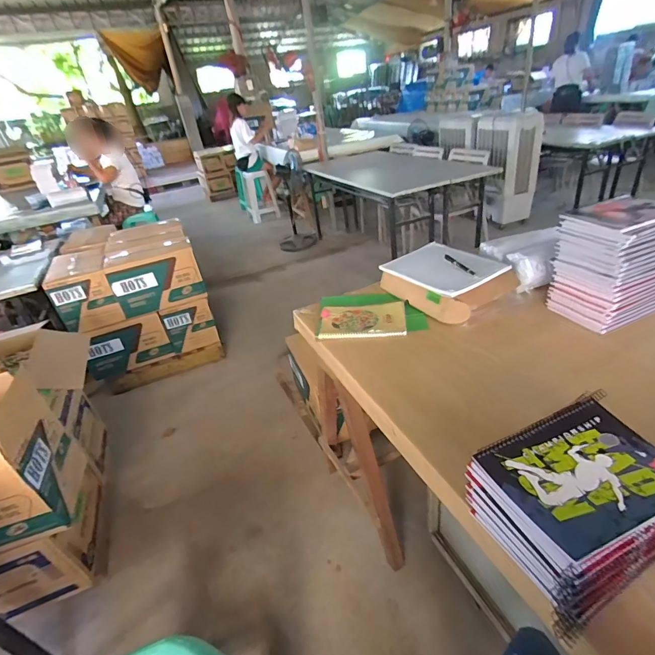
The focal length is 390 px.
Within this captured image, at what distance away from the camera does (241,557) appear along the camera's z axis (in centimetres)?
153.4

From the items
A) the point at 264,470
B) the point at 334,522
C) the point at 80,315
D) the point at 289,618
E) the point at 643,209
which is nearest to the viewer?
the point at 643,209

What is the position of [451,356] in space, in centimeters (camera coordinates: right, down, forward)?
(28.5, 6.8, 87.6)

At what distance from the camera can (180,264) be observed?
96.40 inches

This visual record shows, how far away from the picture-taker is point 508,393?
72.7 centimetres

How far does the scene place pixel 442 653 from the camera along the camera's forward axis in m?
1.13

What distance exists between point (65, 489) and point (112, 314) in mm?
1440

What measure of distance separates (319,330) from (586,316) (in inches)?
25.64

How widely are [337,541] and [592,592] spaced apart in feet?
4.26

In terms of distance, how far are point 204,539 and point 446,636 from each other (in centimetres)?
99.8

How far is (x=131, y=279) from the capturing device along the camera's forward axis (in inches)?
95.93

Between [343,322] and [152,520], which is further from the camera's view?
[152,520]

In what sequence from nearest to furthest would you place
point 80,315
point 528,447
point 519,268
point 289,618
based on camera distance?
point 528,447, point 519,268, point 289,618, point 80,315

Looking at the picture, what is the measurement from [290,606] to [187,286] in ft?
6.14

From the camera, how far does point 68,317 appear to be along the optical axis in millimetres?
2430

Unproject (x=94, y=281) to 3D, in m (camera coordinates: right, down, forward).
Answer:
(-1.365, -0.268, 2.361)

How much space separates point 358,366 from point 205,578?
3.849 feet

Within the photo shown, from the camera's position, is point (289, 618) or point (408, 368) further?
point (289, 618)

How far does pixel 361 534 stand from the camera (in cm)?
152.1

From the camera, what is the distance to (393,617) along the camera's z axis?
1.23 meters

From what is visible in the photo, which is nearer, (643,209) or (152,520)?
(643,209)

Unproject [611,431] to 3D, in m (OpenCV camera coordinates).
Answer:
(0.362, 0.133, 0.473)

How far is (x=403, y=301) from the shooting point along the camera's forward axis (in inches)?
43.82
